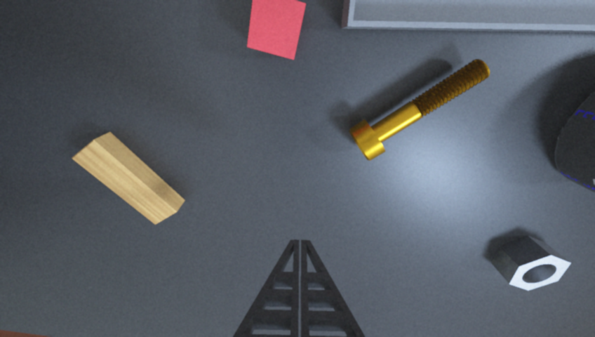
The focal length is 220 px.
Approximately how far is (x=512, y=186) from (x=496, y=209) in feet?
0.072

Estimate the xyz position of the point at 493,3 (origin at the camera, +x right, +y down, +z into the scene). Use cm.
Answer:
(9.4, -8.0, 10.8)

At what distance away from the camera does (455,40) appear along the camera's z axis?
11.8 centimetres

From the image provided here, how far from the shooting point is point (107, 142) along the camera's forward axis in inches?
5.39

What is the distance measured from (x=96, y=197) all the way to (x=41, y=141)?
0.048 m

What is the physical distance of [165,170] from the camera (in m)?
0.157

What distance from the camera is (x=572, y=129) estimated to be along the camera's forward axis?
5.22 inches

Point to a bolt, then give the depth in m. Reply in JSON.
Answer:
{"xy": [417, 108], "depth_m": 0.119}

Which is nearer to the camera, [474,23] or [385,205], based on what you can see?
[474,23]

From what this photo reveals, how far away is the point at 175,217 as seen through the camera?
0.583 feet

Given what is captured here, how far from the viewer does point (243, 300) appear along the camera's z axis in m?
0.234

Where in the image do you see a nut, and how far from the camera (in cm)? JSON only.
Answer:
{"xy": [527, 258], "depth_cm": 17.7}

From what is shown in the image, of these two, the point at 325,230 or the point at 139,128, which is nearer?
the point at 139,128

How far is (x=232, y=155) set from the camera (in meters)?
0.151

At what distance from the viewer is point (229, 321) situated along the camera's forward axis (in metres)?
0.254

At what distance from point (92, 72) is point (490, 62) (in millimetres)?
222

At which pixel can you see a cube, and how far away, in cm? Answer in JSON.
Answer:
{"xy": [276, 26], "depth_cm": 9.6}

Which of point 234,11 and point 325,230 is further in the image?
point 325,230

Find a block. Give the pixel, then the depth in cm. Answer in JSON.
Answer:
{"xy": [129, 177], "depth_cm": 14.3}

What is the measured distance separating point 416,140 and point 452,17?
0.066m

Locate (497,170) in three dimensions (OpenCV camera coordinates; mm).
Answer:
(140, 1, 157)
